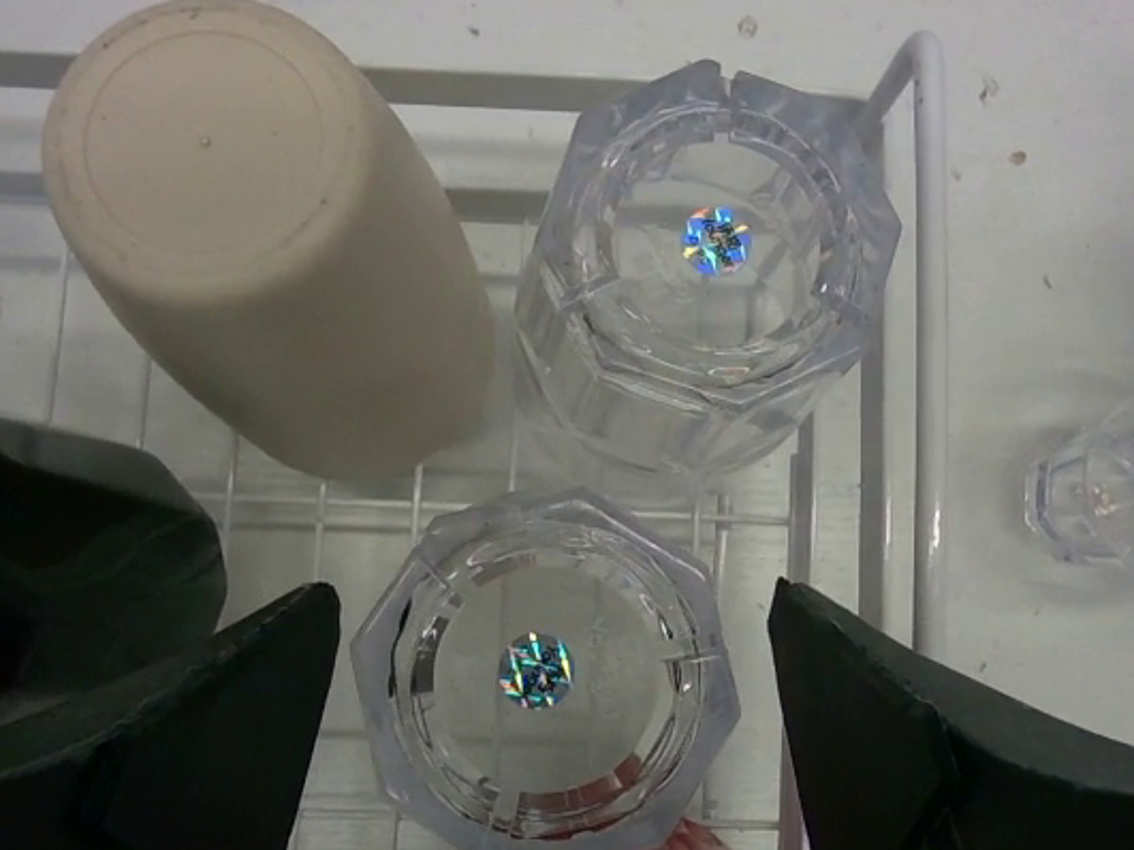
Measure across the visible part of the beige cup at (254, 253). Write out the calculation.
Actual size ~ 5.7 cm
Endpoints: (134, 334), (415, 146)
Size in pixels = sqrt((415 - 134)**2 + (334 - 146)**2) = 338 px
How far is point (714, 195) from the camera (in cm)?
14.7
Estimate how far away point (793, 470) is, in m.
0.279
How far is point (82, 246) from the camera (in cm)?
12.5
